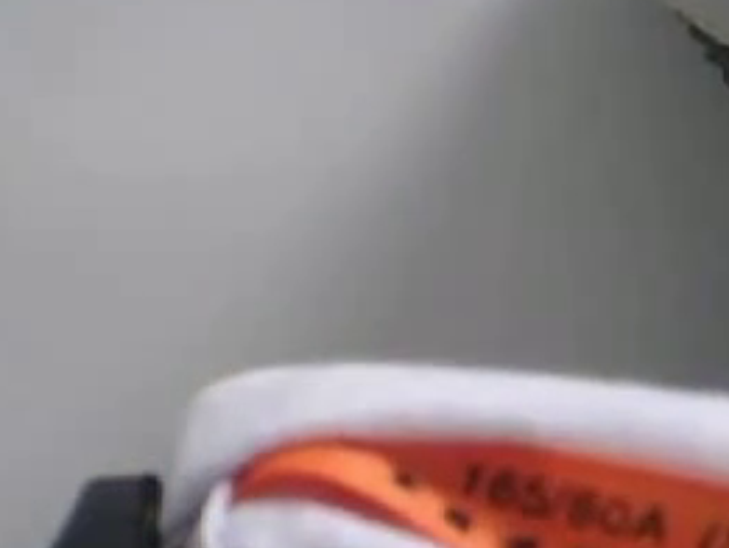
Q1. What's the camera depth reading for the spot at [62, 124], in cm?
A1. about 58.7 centimetres

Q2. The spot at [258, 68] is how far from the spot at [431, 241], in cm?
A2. about 11.6 centimetres

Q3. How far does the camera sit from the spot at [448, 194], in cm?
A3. about 63.4 centimetres

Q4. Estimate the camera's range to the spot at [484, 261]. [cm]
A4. about 64.8 centimetres

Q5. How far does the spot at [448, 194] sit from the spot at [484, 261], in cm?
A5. about 3.8 centimetres

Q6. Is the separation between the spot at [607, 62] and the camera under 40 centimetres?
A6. nope

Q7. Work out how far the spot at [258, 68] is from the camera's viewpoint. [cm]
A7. about 59.7 centimetres

